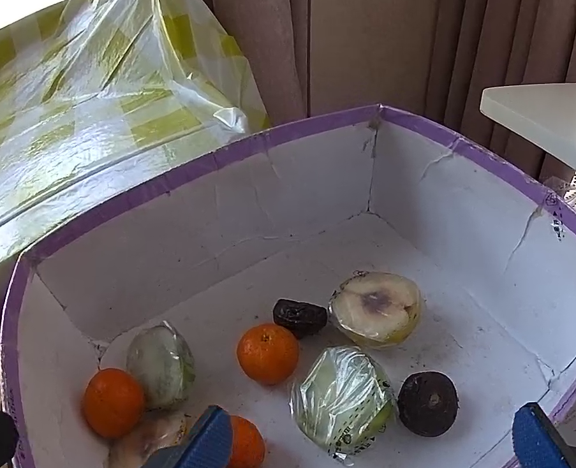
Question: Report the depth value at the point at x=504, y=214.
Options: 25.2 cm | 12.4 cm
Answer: 25.2 cm

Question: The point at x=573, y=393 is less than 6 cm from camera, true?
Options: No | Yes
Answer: No

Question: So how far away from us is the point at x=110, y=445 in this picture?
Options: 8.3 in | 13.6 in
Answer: 8.3 in

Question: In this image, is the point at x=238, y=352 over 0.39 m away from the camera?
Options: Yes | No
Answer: No

